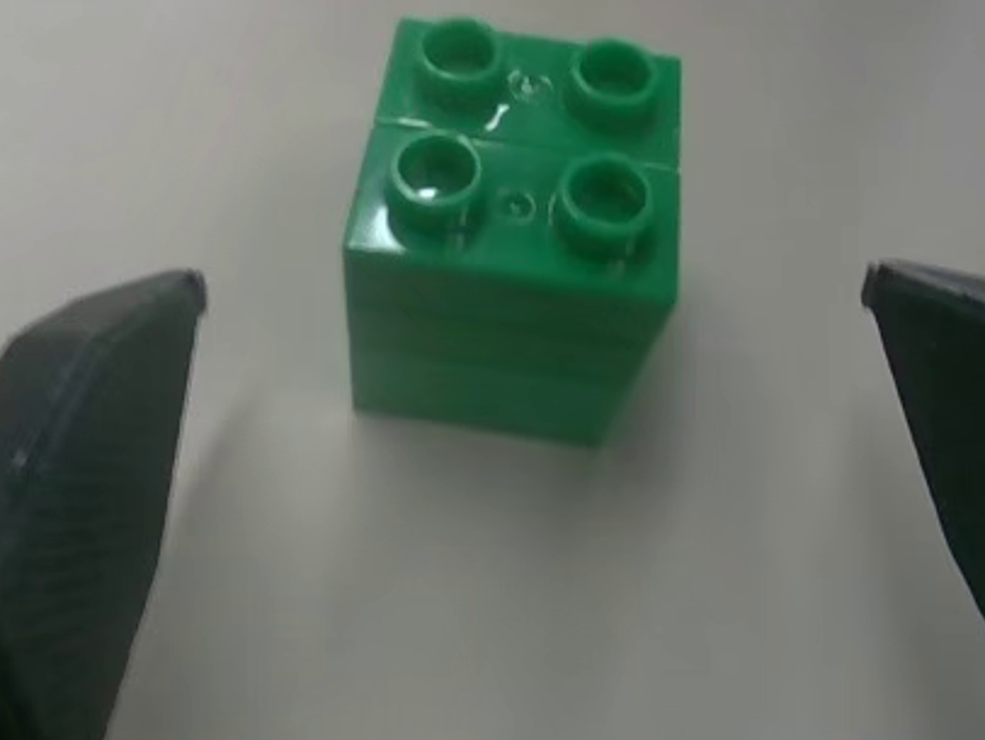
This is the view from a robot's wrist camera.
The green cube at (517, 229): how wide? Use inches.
1.2
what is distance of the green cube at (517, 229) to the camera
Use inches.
3.5
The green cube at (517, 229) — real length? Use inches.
1.7
